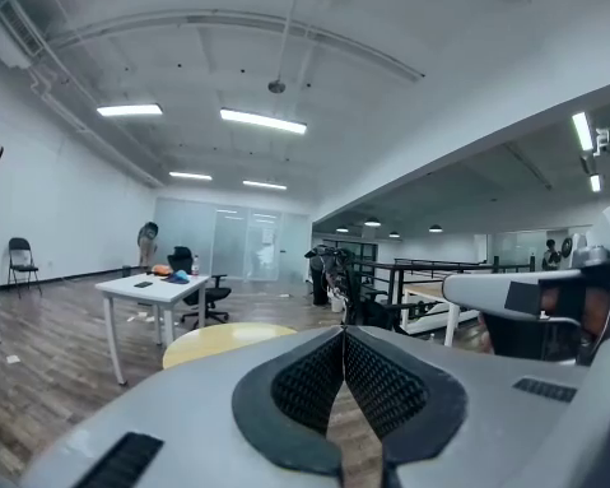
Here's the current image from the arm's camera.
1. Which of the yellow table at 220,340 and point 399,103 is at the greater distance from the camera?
point 399,103
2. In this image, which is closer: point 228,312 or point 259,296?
point 228,312
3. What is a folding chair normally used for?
Sitting on.
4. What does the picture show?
A gripper's dark, textured jaws are in the foreground of a large room with a wood-look floor, tables, chairs, a frosted glass wall and a railing.
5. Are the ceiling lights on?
Yes, the ceiling lights are on.
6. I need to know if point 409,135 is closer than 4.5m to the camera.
Yes
